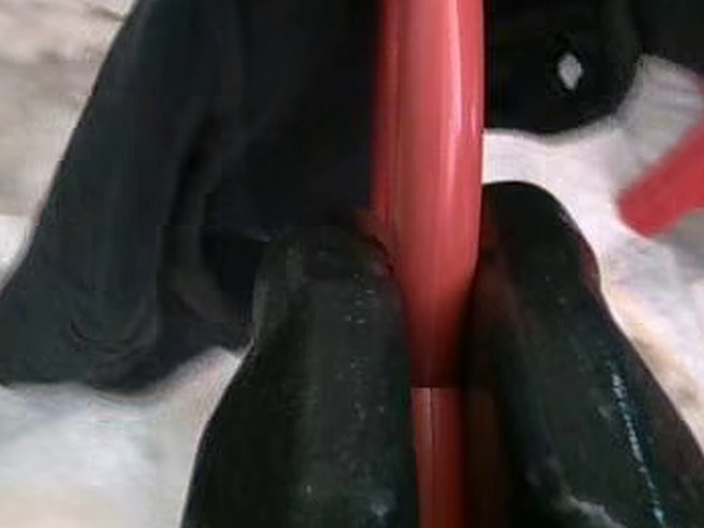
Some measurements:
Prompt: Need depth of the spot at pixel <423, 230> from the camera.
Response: 80 millimetres

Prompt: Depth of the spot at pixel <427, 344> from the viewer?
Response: 79 millimetres

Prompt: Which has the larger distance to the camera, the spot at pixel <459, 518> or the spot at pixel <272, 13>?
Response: the spot at pixel <272, 13>

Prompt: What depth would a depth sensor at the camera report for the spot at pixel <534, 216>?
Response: 85 millimetres

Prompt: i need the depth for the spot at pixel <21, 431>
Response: 748 millimetres

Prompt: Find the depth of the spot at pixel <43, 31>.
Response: 918 millimetres

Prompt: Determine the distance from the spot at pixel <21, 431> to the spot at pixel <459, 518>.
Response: 749 millimetres

